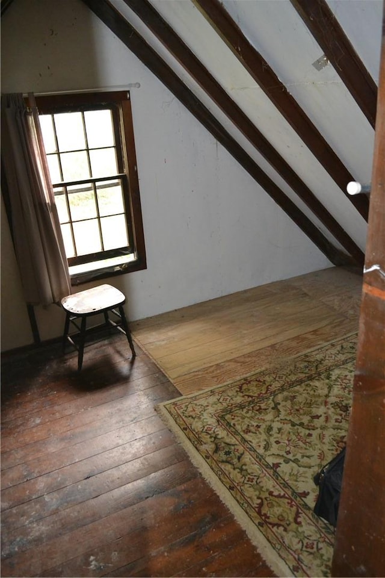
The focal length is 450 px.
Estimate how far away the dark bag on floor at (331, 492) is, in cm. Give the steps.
Edges: (344, 447), (334, 527)
Real size ≈ 36.4 cm
Size in the image = √((344 - 334)² + (527 - 447)²) = 81 px
Distance = focal length × real size / size in the image = 450 × 36.4 / 81 = 202.2 cm
